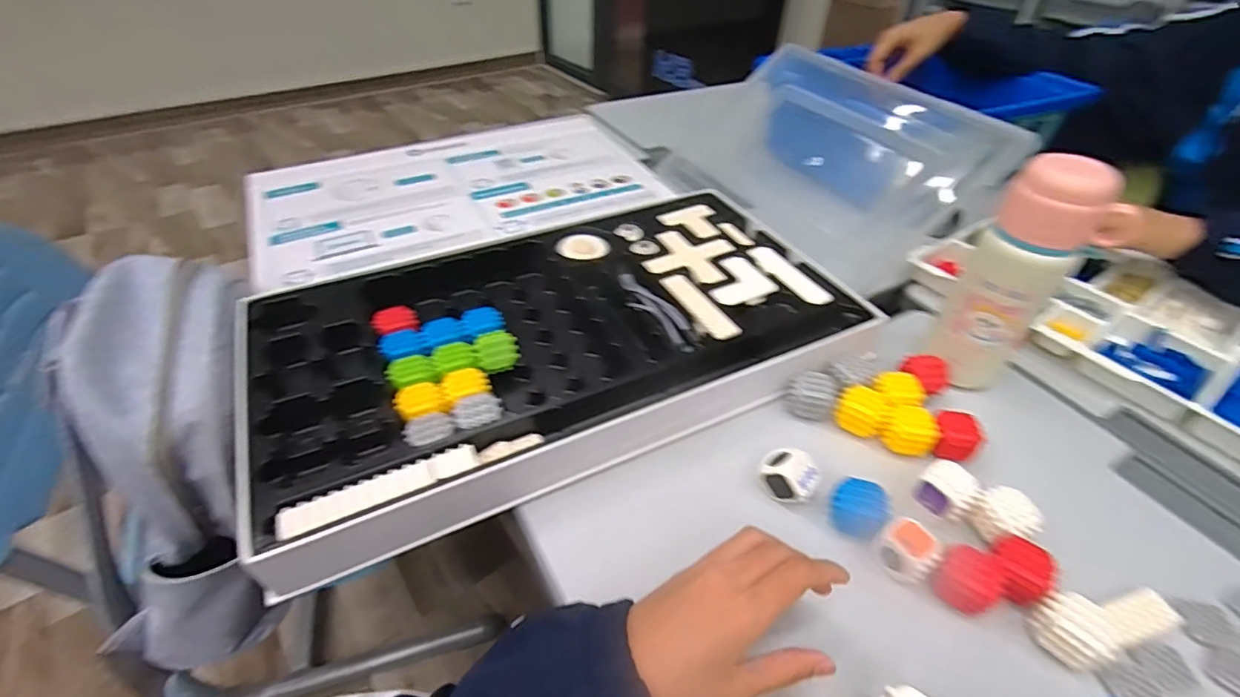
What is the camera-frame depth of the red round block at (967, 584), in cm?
37.2
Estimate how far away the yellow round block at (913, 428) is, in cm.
47.0
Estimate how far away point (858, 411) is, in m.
0.47
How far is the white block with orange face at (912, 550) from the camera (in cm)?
38.8
